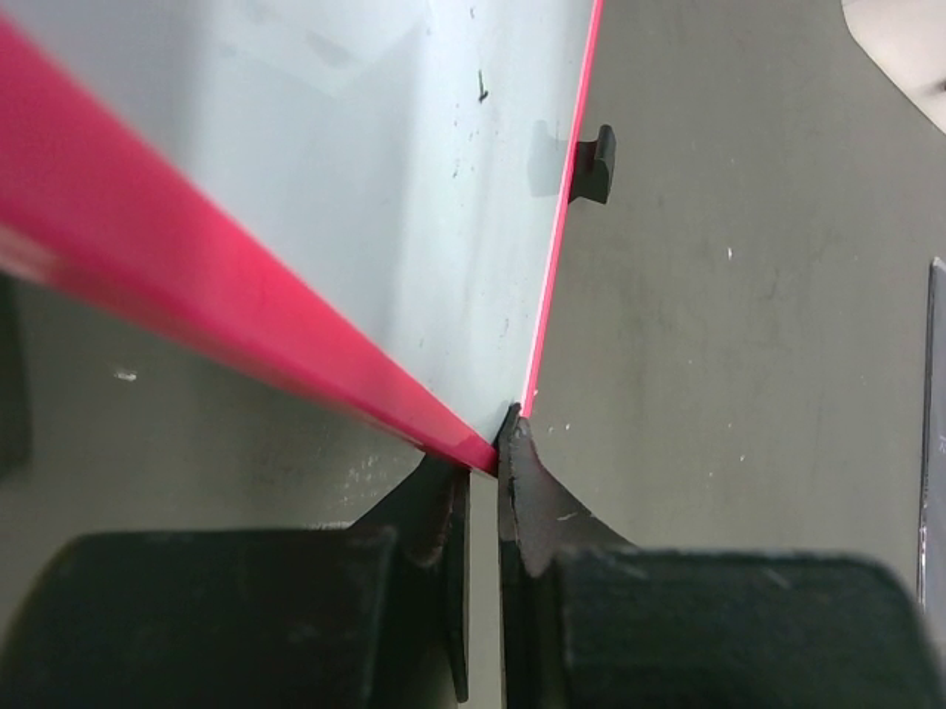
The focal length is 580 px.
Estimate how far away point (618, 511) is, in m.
0.237
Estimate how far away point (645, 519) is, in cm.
24.8
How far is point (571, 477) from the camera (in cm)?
22.2
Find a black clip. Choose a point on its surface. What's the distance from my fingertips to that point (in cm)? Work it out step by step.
Where the fingertips would meet: pixel (484, 429), depth: about 14.9 cm
Black clip: pixel (596, 160), depth: about 21.6 cm
Ahead = object depth - fingertip depth = 21.6 - 14.9 = 6.7 cm
Right of the fingertips: about 4.3 cm
Down from the fingertips: about -9.2 cm
Distance = sqrt(ahead^2 + right^2 + down^2) = sqrt(6.7^2 + 4.3^2 + (-9.2)^2) = 12.2 cm
